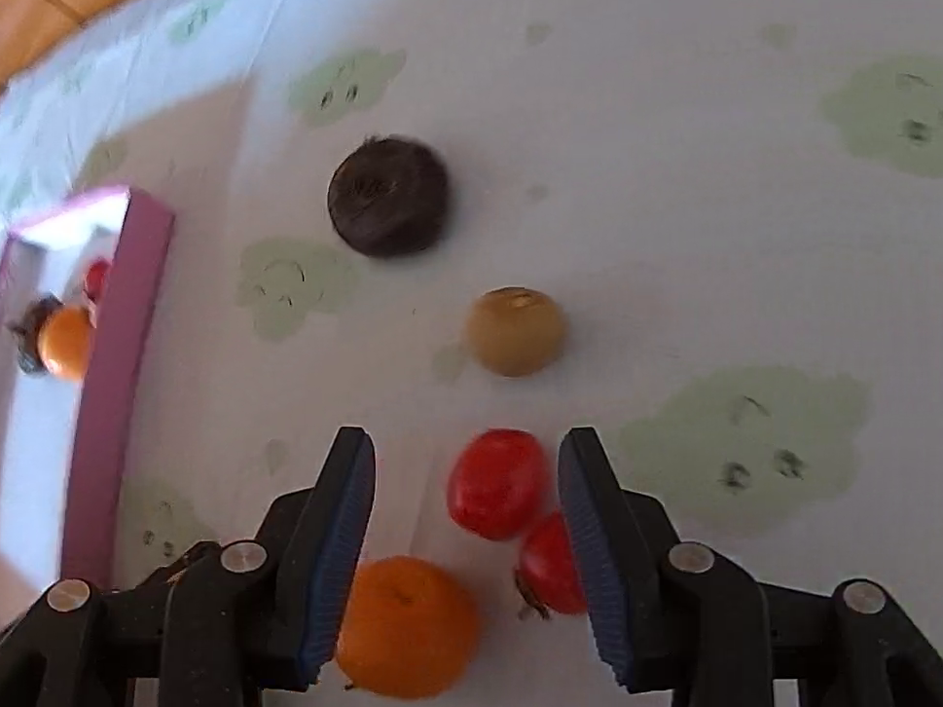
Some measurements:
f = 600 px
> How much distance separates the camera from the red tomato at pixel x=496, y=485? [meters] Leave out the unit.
0.146
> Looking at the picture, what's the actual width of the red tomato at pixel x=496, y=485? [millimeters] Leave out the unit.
25
